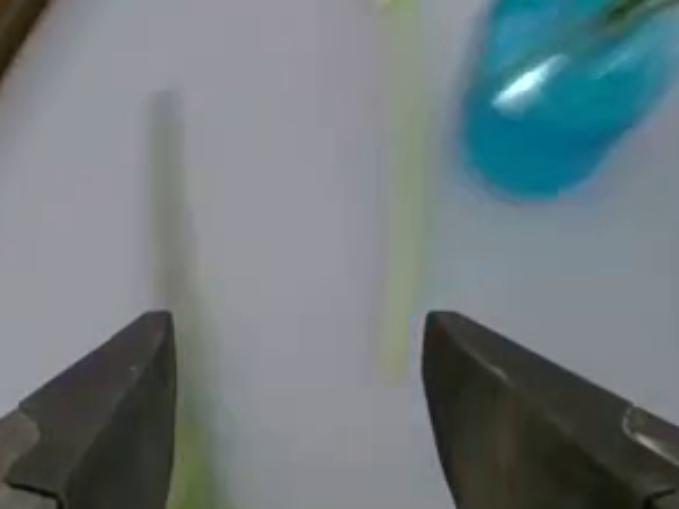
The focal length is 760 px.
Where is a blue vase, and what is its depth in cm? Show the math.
Position in the image: (568, 70)
Opposite edges: (489, 9), (624, 134)
Apparent span = sqrt((624 - 489)^2 + (134 - 9)^2) = 184 px
Physical span: about 5.9 cm
Depth = focal length * physical span / apparent span = 760 * 5.9 / 184 = 24.4 cm
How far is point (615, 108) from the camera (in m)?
0.23
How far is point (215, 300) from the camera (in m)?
0.33
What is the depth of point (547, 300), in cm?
30.4
